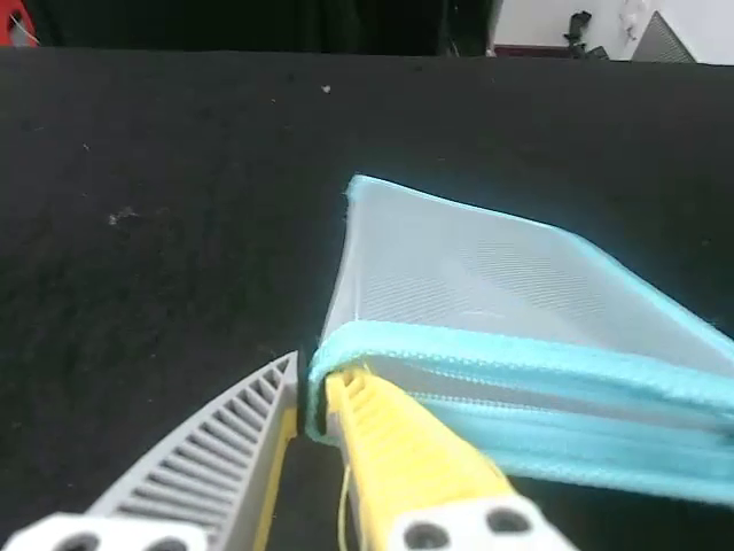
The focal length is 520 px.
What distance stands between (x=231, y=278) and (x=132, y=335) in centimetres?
6.2

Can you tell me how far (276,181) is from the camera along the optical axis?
0.364m

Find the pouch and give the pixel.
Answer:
[493, 293]

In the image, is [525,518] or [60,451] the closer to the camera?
[525,518]

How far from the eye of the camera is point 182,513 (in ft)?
0.253

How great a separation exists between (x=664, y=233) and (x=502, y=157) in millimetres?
116

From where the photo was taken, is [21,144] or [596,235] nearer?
[596,235]

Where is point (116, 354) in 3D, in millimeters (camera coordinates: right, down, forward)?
(-126, 45, 279)

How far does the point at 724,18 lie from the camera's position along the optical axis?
88.1 centimetres

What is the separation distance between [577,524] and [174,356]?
208 mm

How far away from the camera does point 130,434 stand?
251mm

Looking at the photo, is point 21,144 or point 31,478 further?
point 21,144

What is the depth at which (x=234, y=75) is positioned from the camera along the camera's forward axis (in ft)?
1.465

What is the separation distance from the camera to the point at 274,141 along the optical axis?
0.392 metres

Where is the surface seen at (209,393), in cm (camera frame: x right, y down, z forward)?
(-7.3, 6.2, 26.4)

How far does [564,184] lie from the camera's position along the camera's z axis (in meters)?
0.362

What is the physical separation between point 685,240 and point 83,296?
36.8cm

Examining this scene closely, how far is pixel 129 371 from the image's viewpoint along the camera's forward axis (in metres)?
0.272
